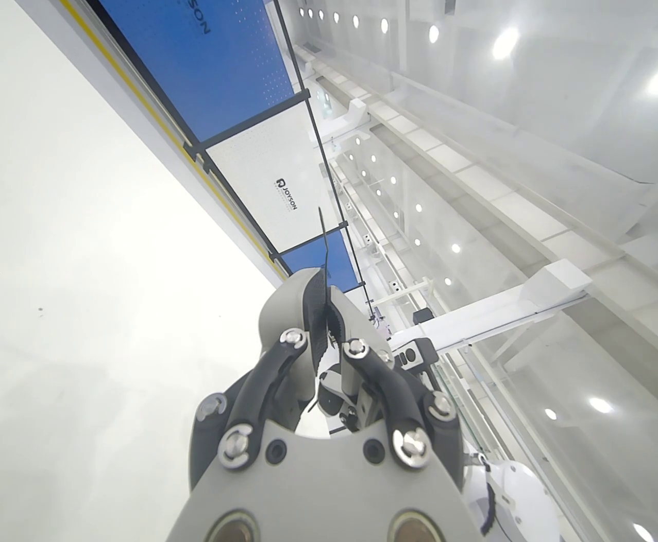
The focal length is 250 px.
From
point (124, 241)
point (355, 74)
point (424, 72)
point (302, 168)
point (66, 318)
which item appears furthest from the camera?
point (355, 74)

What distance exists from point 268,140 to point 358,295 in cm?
246.0

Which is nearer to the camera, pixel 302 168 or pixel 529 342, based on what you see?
pixel 302 168

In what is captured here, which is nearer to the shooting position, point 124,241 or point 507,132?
point 124,241

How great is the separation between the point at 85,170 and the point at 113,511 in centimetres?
29.8

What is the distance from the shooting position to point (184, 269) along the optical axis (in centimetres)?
31.7

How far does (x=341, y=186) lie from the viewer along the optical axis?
8023 millimetres

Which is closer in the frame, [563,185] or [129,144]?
[129,144]

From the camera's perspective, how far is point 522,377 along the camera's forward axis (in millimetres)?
4857

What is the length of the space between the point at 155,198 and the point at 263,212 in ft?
7.499

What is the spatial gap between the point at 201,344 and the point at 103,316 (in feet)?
0.384

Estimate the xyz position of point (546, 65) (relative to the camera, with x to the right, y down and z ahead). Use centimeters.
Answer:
(311.1, -295.8, 339.4)

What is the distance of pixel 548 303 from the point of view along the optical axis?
3.130 m

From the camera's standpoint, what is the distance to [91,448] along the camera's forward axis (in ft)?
0.454

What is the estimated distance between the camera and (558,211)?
3.883 meters

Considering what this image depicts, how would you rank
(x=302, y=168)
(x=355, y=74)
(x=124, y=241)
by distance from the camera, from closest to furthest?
(x=124, y=241)
(x=302, y=168)
(x=355, y=74)

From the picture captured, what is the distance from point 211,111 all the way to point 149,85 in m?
0.418

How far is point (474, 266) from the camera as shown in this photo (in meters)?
5.398

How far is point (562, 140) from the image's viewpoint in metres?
3.580

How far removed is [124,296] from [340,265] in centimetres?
299.7

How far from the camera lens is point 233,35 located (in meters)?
1.600

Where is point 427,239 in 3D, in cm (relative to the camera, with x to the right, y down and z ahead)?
(282.4, -87.9, 673.2)

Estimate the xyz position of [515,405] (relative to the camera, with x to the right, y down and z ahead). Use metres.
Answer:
(4.155, 2.996, 4.980)
